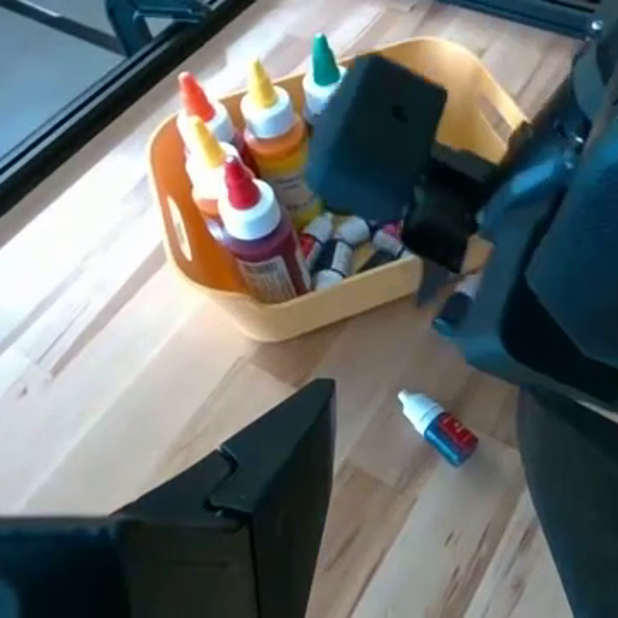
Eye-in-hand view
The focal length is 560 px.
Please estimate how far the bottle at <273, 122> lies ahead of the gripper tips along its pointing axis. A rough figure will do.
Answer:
22 cm ahead.
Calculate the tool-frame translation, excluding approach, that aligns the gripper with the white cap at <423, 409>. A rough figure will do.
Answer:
The gripper should go 1 cm right and 9 cm down.
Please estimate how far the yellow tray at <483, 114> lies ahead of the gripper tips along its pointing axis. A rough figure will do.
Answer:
26 cm ahead.
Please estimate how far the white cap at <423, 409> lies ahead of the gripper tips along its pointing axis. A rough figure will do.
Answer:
16 cm ahead.
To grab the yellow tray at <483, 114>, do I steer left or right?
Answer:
Right, that's it.
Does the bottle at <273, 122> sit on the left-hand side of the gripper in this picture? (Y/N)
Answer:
Y
